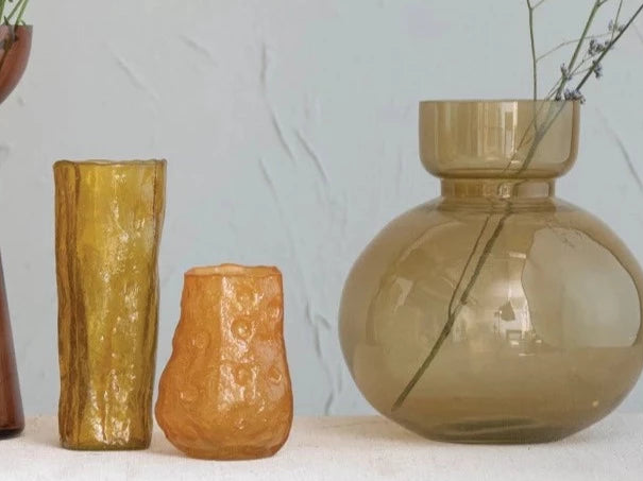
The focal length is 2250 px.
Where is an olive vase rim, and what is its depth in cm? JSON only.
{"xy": [497, 137], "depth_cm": 159.9}
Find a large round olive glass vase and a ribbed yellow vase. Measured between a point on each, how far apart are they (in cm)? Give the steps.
Large round olive glass vase: pixel (495, 289), depth ~ 155.9 cm
Ribbed yellow vase: pixel (108, 298), depth ~ 156.8 cm
Difference across the image ~ 26.9 cm
Depth difference = 156.8 - 155.9 = 0.9 cm
Straight-line distance = sqrt(difference across the image**2 + depth difference**2) = sqrt(26.9**2 + 0.9**2) = 26.9 cm
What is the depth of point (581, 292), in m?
1.564
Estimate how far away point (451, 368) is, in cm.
156.2
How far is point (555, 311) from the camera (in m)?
1.555
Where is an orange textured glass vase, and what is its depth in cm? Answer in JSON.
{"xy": [227, 365], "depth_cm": 153.5}
